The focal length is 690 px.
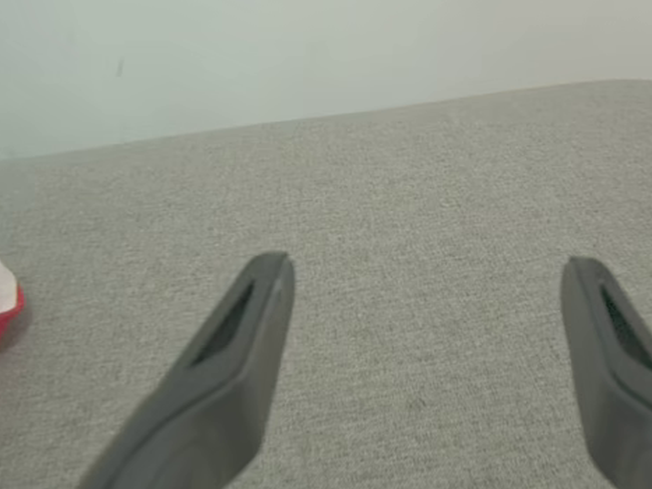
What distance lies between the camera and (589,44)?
661 mm

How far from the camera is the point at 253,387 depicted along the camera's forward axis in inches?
3.35

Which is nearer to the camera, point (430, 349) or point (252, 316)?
point (252, 316)

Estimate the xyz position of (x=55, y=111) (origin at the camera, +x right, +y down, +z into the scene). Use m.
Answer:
(-0.245, -0.123, 0.660)

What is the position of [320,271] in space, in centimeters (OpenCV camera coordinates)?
(-0.2, 1.1, 29.3)

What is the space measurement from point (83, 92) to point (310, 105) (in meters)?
0.20

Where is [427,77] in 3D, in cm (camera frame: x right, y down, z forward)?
(9.9, -16.5, 66.9)

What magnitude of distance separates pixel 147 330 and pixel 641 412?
22.3cm

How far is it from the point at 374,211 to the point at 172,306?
0.332 feet

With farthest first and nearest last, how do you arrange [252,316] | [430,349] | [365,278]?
[365,278], [430,349], [252,316]

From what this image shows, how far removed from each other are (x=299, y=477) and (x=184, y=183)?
202mm

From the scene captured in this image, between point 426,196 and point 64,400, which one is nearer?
point 64,400

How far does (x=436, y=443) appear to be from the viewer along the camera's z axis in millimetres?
219

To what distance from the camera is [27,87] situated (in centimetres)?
64.6

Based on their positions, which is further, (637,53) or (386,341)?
(637,53)

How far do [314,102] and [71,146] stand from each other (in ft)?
0.75

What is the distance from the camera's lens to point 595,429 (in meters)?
0.08

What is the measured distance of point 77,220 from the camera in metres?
0.35

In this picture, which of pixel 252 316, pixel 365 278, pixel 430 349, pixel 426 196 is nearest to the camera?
pixel 252 316

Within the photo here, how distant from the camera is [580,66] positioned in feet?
2.21

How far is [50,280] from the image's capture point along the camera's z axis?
31.0 cm

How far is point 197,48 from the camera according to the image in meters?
0.64

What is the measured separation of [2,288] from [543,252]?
21.3cm
